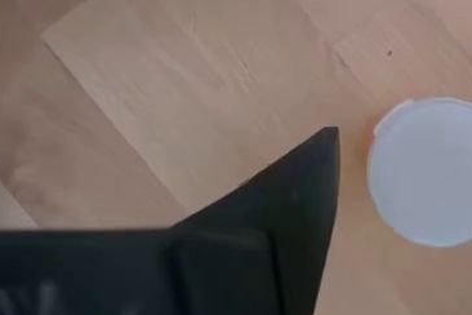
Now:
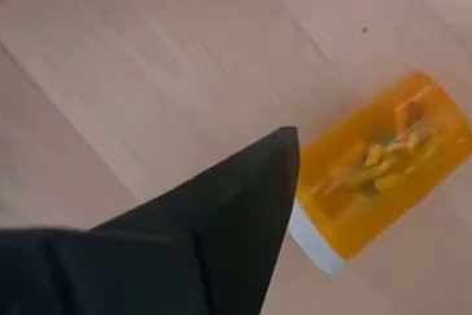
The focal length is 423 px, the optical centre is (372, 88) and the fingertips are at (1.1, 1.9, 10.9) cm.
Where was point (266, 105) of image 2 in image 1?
[298, 116]
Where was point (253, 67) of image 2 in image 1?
[287, 82]
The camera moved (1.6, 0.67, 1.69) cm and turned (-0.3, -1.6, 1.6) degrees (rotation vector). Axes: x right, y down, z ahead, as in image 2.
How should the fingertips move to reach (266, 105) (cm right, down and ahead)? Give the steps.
Match in image 1: (298, 116)
Lens distortion: small
Without the rotation = (298, 116) rotated by (0.3, 1.6, -1.6) degrees = (311, 116)
Disparity in x = 311 - 266 = 45 px
Pixels from centre = 311 - 372 = -61 px
Depth = (focal length * move right - pixels from centre * move ahead) / disparity = (423 * 1.6 - (-61) * 1.69) / 45 = (676.8 - (-103.09)) / 45 = 779.89 / 45 = 17.3 cm
Right of the camera = (x - centre x) * depth / focal length = (266 - 372) * 17.3 / 423 = -4.3 cm
Down from the camera = (y - centre y) * depth / focal length = (105 - 88) * 17.3 / 423 = 0.7 cm
Offset = (right, down, depth) - fingertips = (-4.3, 0.7, 17.3) - (1.1, 1.9, 10.9) = (-5.4, -1.2, 6.4) cm
Would closing now pinch that exact spot? no
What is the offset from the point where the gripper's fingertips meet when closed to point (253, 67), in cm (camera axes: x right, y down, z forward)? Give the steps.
Match in image 1: (287, 82)
Lens distortion: small
Without the rotation = (287, 82) rotated by (0.3, 1.6, -1.6) degrees = (299, 82)
Disparity in x = 299 - 253 = 46 px
Pixels from centre = 299 - 372 = -73 px
Depth = (focal length * move right - pixels from centre * move ahead) / disparity = (423 * 1.6 - (-73) * 1.69) / 46 = (676.8 - (-123.37)) / 46 = 800.17 / 46 = 17.4 cm
Right of the camera = (x - centre x) * depth / focal length = (253 - 372) * 17.4 / 423 = -4.9 cm
Down from the camera = (y - centre y) * depth / focal length = (67 - 88) * 17.4 / 423 = -0.9 cm
Offset = (right, down, depth) - fingertips = (-4.9, -0.9, 17.4) - (1.1, 1.9, 10.9) = (-6.0, -2.8, 6.5) cm
Would closing now pinch that exact spot? no
